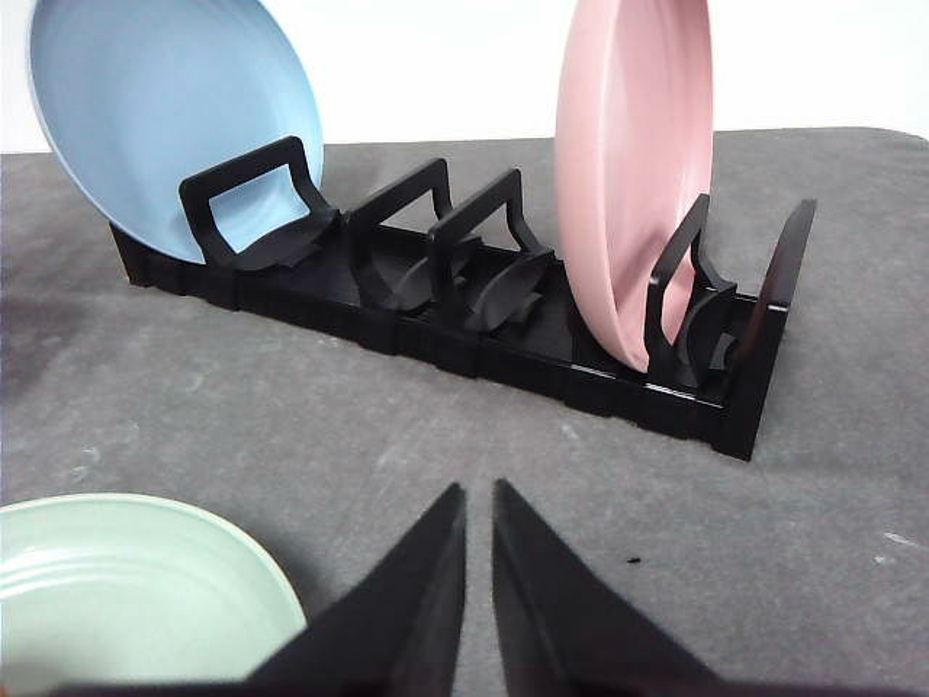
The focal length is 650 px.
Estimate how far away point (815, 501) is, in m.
0.273
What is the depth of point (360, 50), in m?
0.652
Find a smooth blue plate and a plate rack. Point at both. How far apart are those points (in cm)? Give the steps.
Smooth blue plate: at (167, 118), depth ~ 42.2 cm
Plate rack: at (479, 312), depth ~ 35.2 cm
Offset in the image plane ~ 23.7 cm
Depth offset = 42.2 - 35.2 = 7.0 cm
Straight-line distance = sqrt(offset in the image plane**2 + depth offset**2) = sqrt(23.7**2 + 7.0**2) = 24.7 cm
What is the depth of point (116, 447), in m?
0.310
